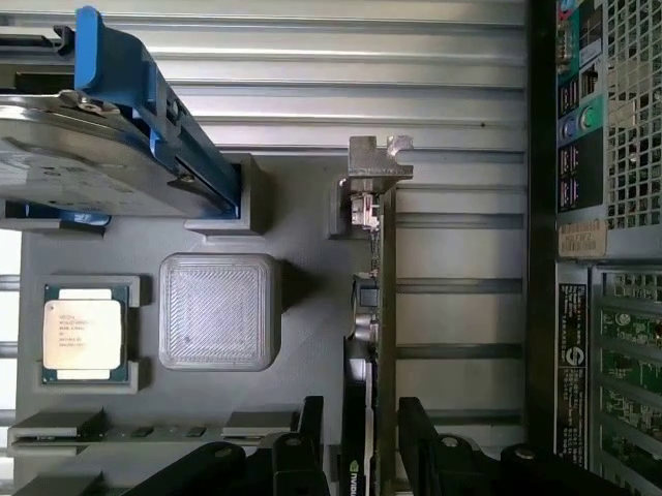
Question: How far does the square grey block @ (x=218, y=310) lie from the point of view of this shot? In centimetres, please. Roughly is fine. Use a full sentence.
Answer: Measured from the camera, the square grey block @ (x=218, y=310) is 10 centimetres away.

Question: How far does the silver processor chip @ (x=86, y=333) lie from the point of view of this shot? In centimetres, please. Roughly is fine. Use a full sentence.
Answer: Measured from the camera, the silver processor chip @ (x=86, y=333) is 22 centimetres away.

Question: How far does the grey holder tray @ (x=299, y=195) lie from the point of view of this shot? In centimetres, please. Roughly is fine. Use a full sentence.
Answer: Measured from the camera, the grey holder tray @ (x=299, y=195) is 24 centimetres away.

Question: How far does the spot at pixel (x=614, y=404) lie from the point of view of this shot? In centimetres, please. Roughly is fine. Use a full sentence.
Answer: Measured from the camera, the spot at pixel (x=614, y=404) is 21 centimetres away.

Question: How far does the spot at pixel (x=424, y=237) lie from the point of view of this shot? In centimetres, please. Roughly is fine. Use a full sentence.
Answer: Measured from the camera, the spot at pixel (x=424, y=237) is 25 centimetres away.

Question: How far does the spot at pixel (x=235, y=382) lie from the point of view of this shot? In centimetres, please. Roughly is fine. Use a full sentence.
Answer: Measured from the camera, the spot at pixel (x=235, y=382) is 23 centimetres away.

